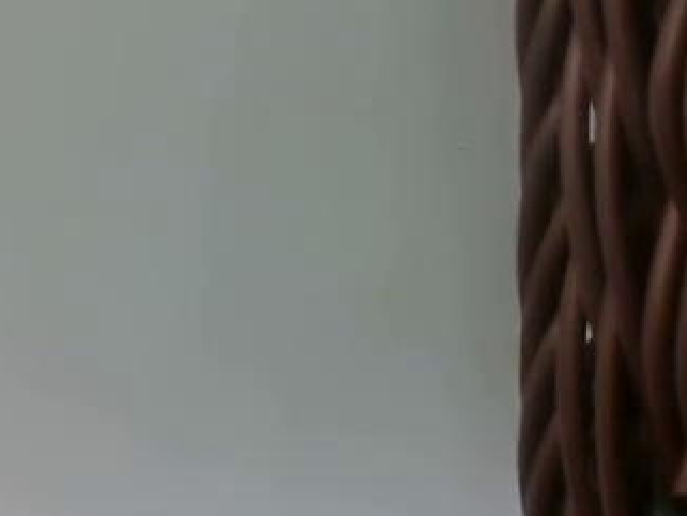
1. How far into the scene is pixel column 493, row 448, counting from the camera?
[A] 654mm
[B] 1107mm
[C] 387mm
C
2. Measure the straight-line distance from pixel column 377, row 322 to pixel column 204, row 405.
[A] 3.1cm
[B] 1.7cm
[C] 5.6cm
C
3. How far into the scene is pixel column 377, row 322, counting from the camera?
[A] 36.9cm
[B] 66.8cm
A
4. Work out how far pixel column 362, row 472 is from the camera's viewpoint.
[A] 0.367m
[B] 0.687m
A
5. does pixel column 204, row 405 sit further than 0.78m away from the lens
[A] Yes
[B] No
B
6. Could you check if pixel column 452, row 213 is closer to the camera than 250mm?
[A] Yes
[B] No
B
